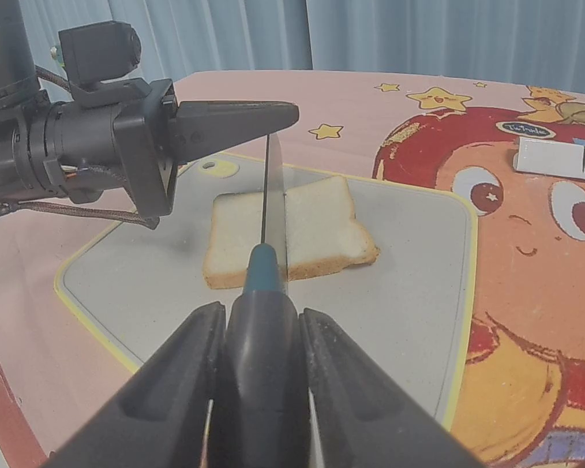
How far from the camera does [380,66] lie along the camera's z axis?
2.768 ft

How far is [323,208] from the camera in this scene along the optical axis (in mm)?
202

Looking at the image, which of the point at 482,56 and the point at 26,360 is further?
the point at 482,56

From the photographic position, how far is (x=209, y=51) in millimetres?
1121

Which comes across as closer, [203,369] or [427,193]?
[203,369]

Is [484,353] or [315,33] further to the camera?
[315,33]

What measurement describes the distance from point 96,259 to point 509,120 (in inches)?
16.79

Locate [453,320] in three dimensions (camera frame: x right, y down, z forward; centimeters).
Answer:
(8.1, 4.7, 14.7)

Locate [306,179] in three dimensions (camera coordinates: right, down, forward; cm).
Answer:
(1.1, -4.4, 24.6)

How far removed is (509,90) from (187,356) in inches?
18.94

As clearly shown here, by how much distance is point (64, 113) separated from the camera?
122 millimetres

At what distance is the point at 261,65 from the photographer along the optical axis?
1.041 meters

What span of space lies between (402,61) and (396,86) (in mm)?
599

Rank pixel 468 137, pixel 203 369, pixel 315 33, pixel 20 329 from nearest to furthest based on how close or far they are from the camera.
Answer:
1. pixel 203 369
2. pixel 20 329
3. pixel 468 137
4. pixel 315 33

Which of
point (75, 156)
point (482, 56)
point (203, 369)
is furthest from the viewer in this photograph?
point (482, 56)

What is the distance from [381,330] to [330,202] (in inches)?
3.58

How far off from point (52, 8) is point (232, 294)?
105.06 inches

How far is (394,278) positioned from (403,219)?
1.92 inches

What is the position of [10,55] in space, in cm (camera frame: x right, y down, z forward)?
(-14.2, -8.0, 9.3)

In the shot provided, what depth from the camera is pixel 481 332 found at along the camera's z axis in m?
0.143

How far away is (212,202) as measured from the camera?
23.9 centimetres

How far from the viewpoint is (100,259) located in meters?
0.204

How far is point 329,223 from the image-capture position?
0.191 meters
